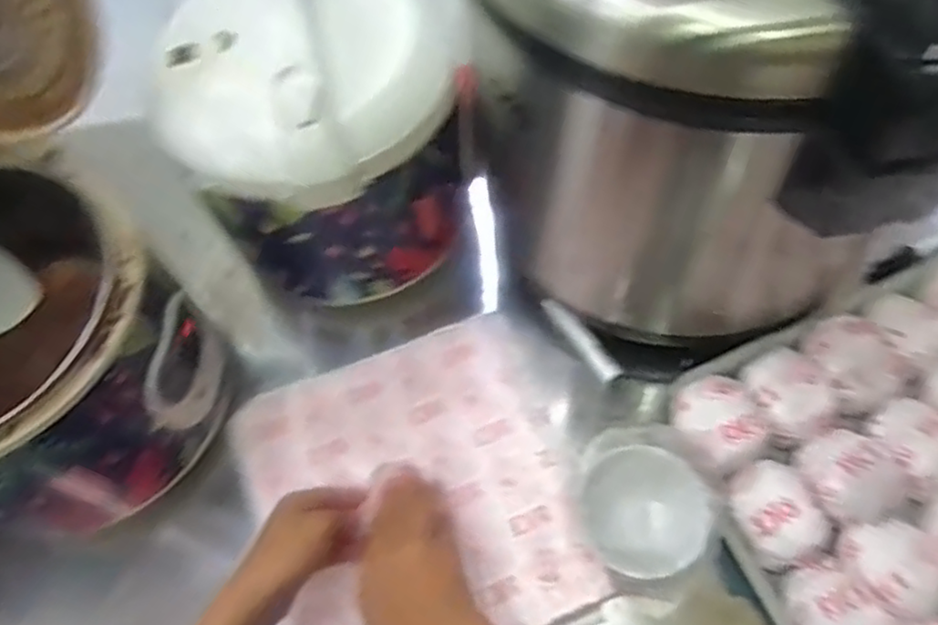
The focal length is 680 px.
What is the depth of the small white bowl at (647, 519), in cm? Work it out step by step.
Edges: (580, 513), (715, 513)
Real size ~ 10.6 cm
Apparent size = 715 - 580 = 135 px
Distance = focal length * real size / apparent size = 680 * 10.6 / 135 = 53.4 cm
